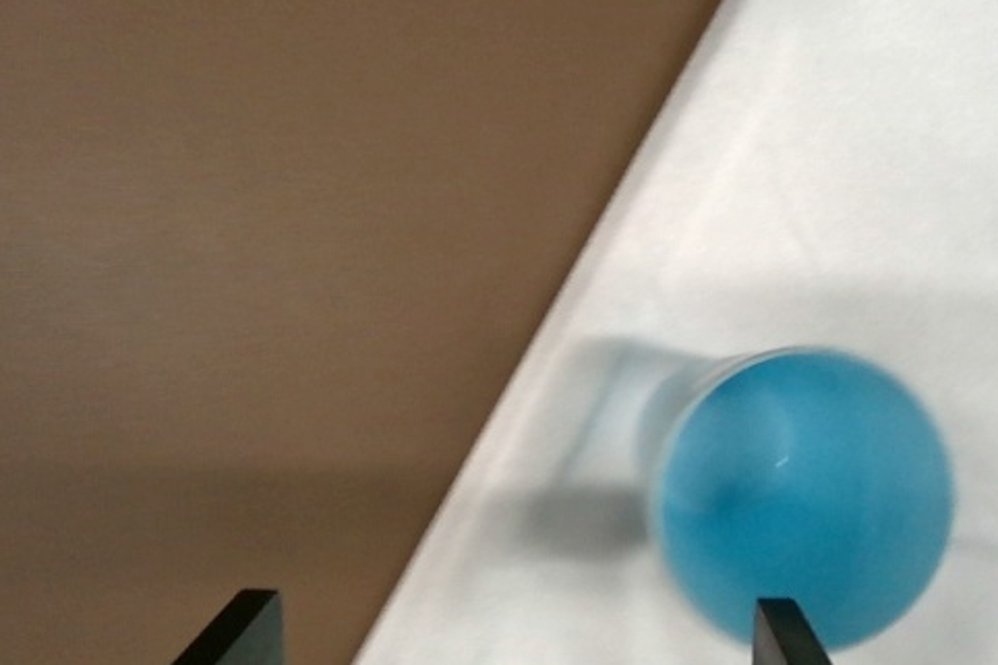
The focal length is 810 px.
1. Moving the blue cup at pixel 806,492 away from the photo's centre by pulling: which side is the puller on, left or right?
Right.
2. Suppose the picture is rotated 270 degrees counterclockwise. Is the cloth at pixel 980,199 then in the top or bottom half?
Bottom.
